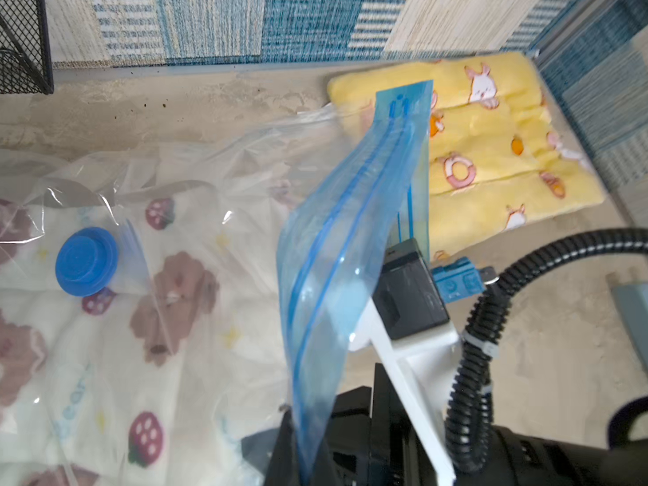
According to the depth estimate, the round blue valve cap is 23 centimeters from the camera.
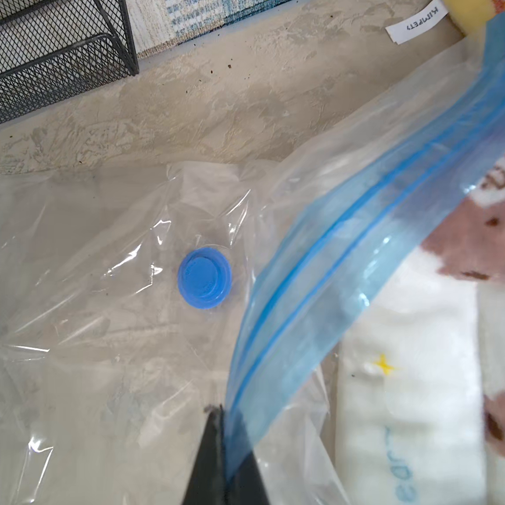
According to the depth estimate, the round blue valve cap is 27 centimeters from the camera.
